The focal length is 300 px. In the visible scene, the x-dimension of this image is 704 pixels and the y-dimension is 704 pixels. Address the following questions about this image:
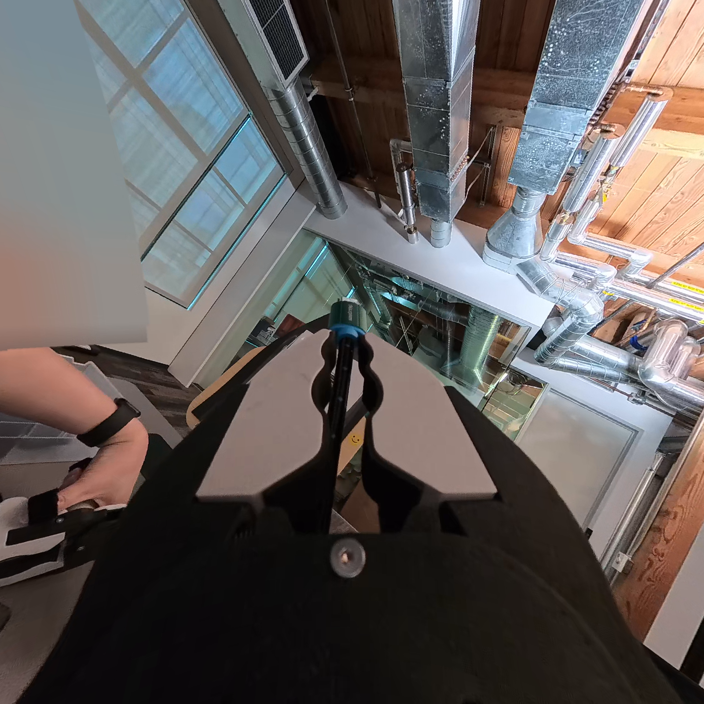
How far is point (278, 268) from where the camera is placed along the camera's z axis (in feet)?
12.614

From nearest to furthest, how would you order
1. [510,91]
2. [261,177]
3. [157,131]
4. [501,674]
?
[501,674] < [510,91] < [157,131] < [261,177]

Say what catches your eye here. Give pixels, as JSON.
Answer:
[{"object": "springy cable", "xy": [341, 392]}]

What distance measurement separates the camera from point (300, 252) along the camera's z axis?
3.917 m

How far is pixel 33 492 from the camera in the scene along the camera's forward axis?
41.6 cm

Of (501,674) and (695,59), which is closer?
(501,674)

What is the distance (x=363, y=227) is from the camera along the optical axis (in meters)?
3.501

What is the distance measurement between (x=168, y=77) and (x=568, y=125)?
115.34 inches

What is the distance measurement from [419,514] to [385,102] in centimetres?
314.1

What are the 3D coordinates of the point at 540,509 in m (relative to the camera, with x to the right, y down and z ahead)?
(0.039, 0.032, 0.061)

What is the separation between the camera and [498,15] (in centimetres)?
181.0

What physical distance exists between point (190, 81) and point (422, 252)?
254.7cm

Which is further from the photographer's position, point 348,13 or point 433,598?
point 348,13

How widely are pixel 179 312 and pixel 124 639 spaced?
3868 mm

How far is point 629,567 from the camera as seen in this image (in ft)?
6.768

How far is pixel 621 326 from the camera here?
3.476 metres

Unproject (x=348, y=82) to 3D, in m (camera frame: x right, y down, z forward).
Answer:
(-0.030, -2.067, 2.264)

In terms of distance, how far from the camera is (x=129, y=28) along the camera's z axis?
2.095 m
